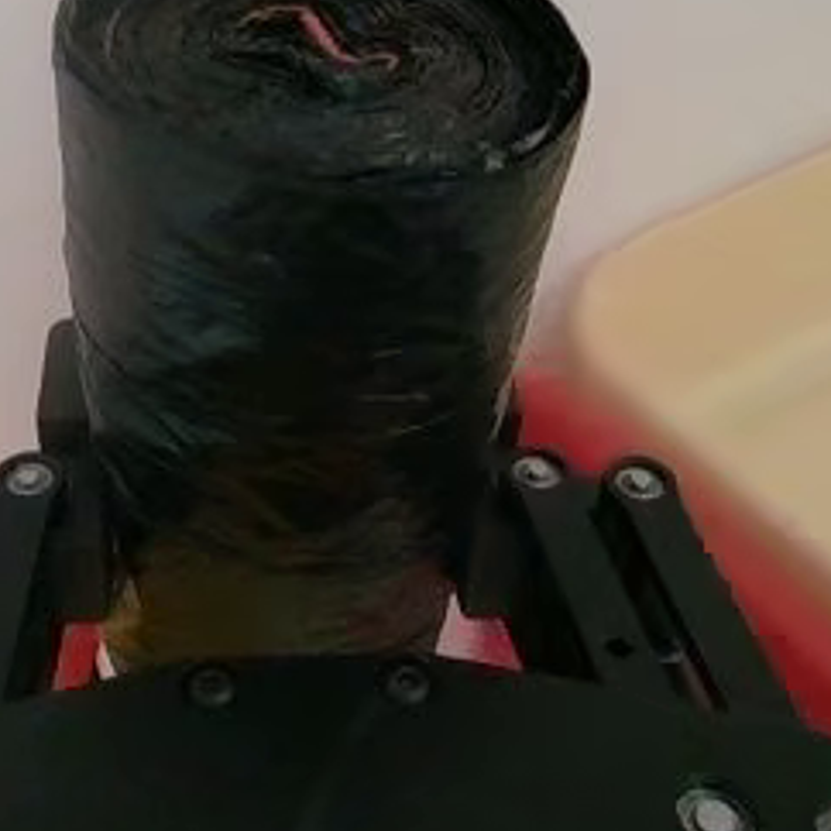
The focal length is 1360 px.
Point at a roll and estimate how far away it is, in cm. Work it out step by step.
Position in the image: (324, 104)
Endpoints: (66, 259), (546, 231)
Apparent size = sqrt((546 - 66)**2 + (259 - 231)**2) = 481 px
Actual size ~ 4.9 cm
Depth = focal length * actual size / apparent size = 1360 * 4.9 / 481 = 13.9 cm
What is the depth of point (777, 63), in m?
0.479
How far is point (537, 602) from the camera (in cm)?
14.9
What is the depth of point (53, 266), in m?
0.345
